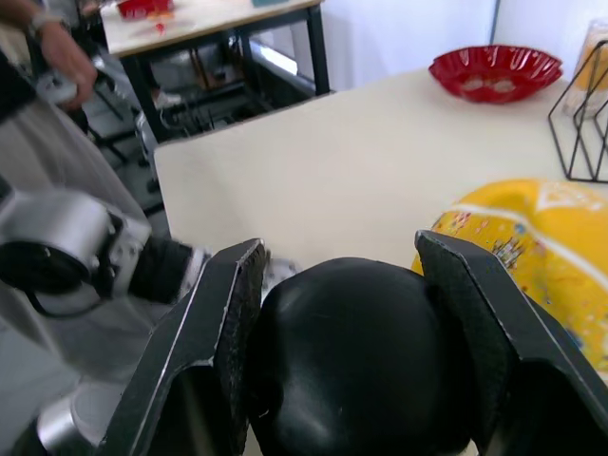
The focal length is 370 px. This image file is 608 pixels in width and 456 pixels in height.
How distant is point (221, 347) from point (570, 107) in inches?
28.92

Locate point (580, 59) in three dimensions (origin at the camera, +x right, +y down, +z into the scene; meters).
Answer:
(0.427, -0.255, 0.563)

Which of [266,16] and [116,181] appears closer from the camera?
[116,181]

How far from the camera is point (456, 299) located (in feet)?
0.25

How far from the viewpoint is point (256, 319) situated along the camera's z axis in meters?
0.08

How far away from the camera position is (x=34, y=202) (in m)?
0.29

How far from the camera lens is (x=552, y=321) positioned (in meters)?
0.06

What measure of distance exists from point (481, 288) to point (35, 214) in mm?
324

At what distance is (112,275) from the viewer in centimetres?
29.9

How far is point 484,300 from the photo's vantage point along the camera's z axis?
65 mm

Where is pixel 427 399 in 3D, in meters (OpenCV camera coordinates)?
(0.022, 0.030, 0.064)

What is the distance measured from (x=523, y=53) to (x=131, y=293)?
82.8 cm

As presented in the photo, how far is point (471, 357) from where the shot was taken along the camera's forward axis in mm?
69

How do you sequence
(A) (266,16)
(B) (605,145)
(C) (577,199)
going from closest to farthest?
1. (C) (577,199)
2. (B) (605,145)
3. (A) (266,16)

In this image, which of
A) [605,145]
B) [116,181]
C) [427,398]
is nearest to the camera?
[427,398]

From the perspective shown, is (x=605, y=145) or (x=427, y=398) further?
(x=605, y=145)

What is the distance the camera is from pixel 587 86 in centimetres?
57.0

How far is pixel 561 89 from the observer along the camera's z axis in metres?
0.68

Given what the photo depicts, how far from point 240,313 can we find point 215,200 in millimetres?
539

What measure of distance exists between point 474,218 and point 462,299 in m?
0.24

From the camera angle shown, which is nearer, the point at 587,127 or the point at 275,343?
the point at 275,343

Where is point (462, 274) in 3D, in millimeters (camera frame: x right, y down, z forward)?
(31, 10, 73)

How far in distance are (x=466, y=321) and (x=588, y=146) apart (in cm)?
61.8
